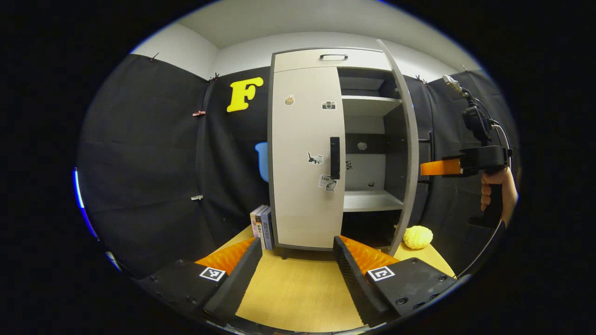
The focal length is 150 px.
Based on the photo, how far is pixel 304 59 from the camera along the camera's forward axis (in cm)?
45.2

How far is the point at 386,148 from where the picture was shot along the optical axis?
0.659 m

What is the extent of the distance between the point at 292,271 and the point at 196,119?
128.3 centimetres

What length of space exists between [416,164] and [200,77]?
1526mm

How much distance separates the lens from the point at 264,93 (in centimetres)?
90.6

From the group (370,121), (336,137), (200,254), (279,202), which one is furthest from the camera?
(200,254)

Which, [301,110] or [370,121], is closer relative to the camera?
[301,110]

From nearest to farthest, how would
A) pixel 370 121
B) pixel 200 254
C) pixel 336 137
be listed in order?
pixel 336 137
pixel 370 121
pixel 200 254

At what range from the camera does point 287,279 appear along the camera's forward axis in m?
0.463

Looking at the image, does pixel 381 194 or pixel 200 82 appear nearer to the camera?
pixel 381 194

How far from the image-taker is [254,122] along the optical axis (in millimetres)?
941

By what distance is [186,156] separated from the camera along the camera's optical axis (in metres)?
0.852

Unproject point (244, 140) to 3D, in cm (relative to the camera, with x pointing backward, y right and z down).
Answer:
(-96.8, -36.9, -22.9)

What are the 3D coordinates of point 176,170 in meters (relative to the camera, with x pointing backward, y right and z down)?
(-0.757, -0.813, 0.009)

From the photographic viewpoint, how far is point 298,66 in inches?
18.15

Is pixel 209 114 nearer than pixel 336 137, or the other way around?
pixel 336 137

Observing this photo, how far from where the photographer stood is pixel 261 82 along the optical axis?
2.935 ft

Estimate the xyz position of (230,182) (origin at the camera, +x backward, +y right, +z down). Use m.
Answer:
(-1.020, -0.498, 0.112)

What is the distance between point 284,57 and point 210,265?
2.432 feet

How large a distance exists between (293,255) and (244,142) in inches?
33.58

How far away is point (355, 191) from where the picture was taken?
71.6 cm

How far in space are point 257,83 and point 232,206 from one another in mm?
1077

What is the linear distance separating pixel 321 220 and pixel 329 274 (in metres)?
0.303
